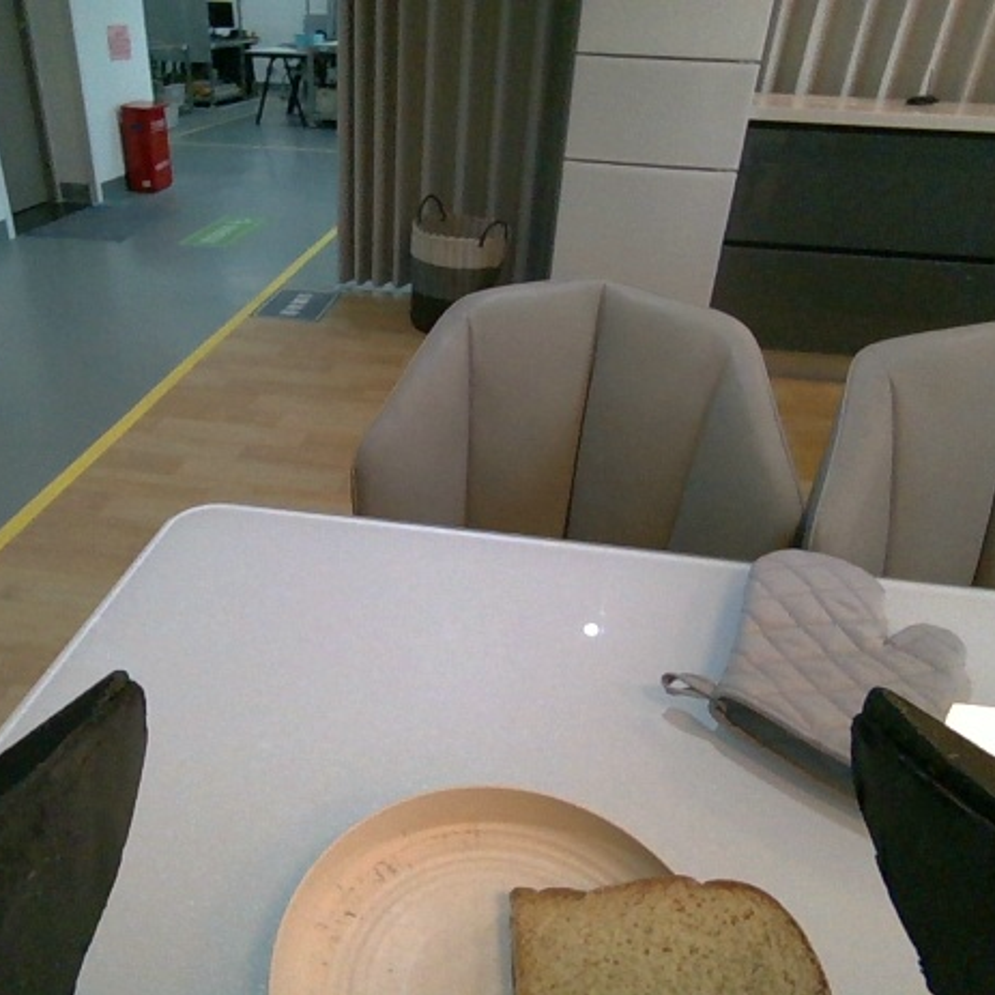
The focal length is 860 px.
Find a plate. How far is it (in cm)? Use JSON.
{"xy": [377, 905], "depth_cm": 45.5}
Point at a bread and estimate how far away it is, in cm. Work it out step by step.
Position in the image: (673, 955)
Edge pixels: (512, 954), (815, 954)
Apparent span = 815 - 512 = 303 px
Actual span ~ 14.0 cm
Depth = focal length * actual span / apparent span = 860 * 14.0 / 303 = 39.7 cm
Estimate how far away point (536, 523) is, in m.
0.90
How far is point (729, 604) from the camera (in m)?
0.73
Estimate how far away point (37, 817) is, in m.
0.08
